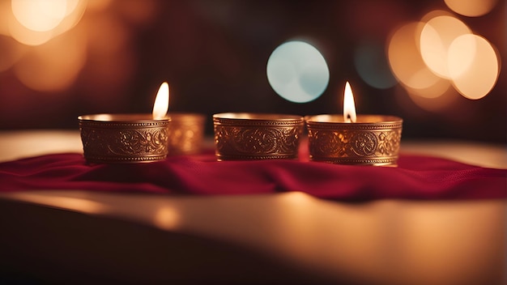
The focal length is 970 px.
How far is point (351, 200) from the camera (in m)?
0.513
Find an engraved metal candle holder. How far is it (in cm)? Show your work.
Pixel: (355, 139)
Endpoints: (308, 138), (399, 141)
Apparent size = √((399 − 308)² + (141 − 138)²) = 91 px
Actual size ≈ 5.2 cm
Distance from the camera = focal length × actual size ÷ apparent size = 970 × 5.2 ÷ 91 = 55.4 cm
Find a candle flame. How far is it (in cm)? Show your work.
Pixel: (348, 104)
Endpoints: (347, 81), (349, 122)
Apparent size = √((349 − 347)² + (122 − 81)²) = 41 px
Actual size ≈ 2.4 cm
Distance from the camera = focal length × actual size ÷ apparent size = 970 × 2.4 ÷ 41 = 56.8 cm
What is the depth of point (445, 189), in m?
0.516
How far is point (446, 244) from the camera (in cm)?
46.1
